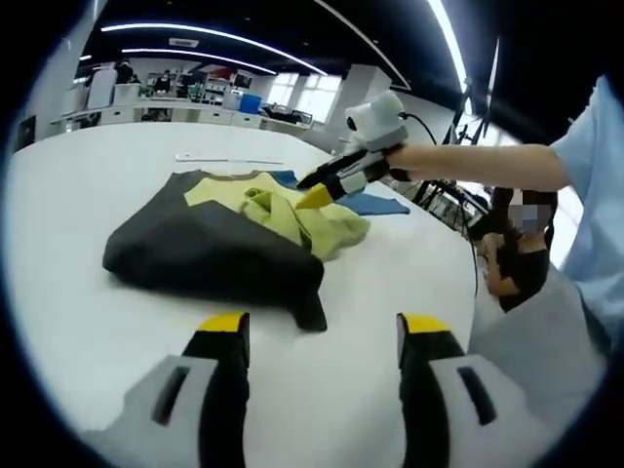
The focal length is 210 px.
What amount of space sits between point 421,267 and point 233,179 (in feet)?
1.174

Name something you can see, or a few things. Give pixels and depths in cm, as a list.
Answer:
- dark grey cloth (205, 248): 13.5 cm
- blue template (375, 203): 52.7 cm

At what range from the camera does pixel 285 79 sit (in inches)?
222.38

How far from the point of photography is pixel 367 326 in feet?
0.586

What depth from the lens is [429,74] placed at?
2775mm

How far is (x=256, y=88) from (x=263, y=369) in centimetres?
786.9

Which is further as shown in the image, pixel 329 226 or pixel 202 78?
pixel 202 78

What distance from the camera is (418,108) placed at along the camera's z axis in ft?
12.818

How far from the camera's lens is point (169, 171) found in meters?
0.295

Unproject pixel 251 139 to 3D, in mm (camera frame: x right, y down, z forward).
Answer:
(-272, -343, 711)

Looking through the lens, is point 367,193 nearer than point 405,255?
No

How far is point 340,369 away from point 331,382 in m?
0.015

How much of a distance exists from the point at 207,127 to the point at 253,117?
168.5 centimetres

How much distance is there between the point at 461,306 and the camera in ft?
0.827

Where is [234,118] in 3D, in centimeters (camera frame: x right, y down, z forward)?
(-99.2, -125.5, 195.1)

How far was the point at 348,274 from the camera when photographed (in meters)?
0.239

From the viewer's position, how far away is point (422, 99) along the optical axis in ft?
12.445

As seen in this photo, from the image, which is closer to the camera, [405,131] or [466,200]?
[405,131]
